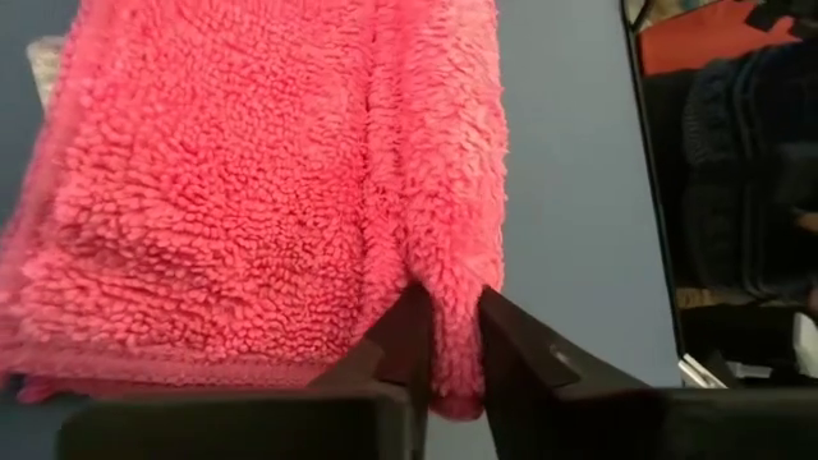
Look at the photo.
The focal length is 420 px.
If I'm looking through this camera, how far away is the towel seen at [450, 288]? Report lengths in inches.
3.8 inches

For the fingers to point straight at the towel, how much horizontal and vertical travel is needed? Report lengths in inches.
0.1 inches left, 0.4 inches up

